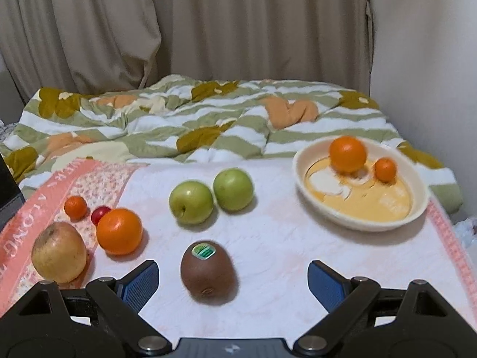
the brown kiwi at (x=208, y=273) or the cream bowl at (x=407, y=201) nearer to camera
The brown kiwi.

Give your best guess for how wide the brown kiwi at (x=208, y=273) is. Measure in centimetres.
Just about 5.1 cm.

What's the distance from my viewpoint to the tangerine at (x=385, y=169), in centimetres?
I'd estimate 35.5 cm.

